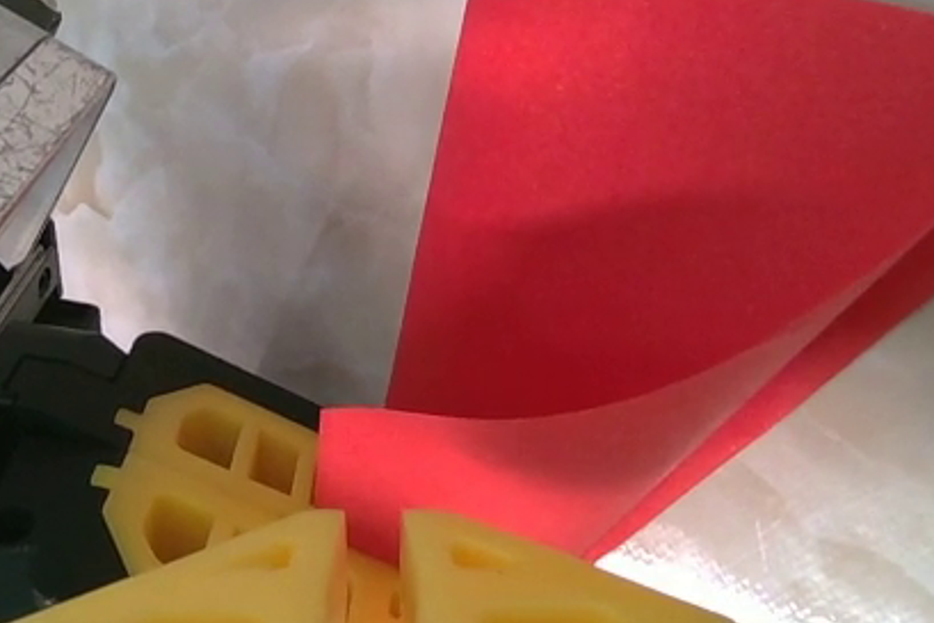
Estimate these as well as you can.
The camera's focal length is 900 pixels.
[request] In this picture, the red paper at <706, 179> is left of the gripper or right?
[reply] Looks like right.
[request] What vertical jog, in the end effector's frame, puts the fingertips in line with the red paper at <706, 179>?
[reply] Target offset 26 millimetres up.
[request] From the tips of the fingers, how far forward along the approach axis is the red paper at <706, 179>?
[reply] I'd say 37 millimetres.
